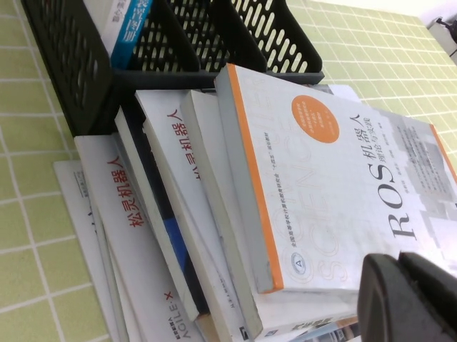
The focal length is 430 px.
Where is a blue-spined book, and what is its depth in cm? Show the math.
Position in the image: (131, 35)
Endpoints: (120, 29), (138, 36)
Size in the image = √((138 − 120)² + (36 − 29)²) = 19 px
Real size ≈ 1.6 cm
Distance from the camera = focal length × real size ÷ size in the image = 430 × 1.6 ÷ 19 = 36.2 cm
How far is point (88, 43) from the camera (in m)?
0.355
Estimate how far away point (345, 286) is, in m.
0.292
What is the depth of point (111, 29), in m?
0.334
